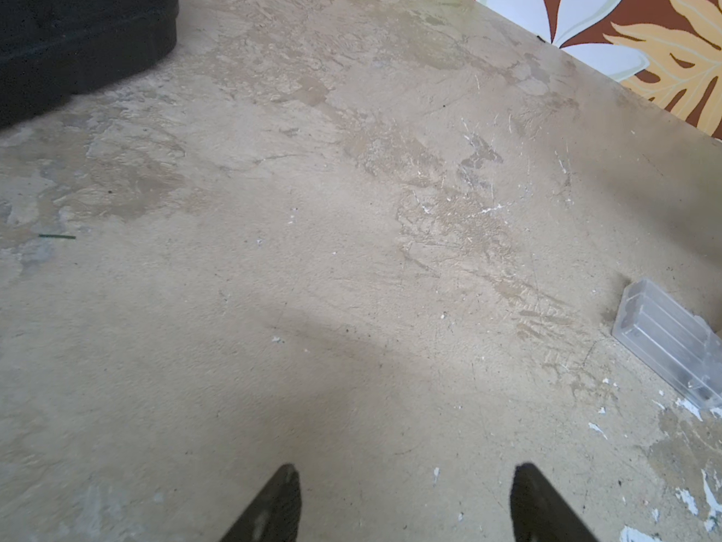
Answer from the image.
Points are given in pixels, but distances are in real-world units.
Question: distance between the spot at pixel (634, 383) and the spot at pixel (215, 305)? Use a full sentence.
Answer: The 3D distance between the spot at pixel (634, 383) and the spot at pixel (215, 305) comes to 255 millimetres.

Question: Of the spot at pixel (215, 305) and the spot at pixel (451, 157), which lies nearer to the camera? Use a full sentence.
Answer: Of the spot at pixel (215, 305) and the spot at pixel (451, 157), the one in front from the camera's view is the spot at pixel (215, 305).

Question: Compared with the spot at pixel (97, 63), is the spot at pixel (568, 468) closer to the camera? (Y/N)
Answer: Y

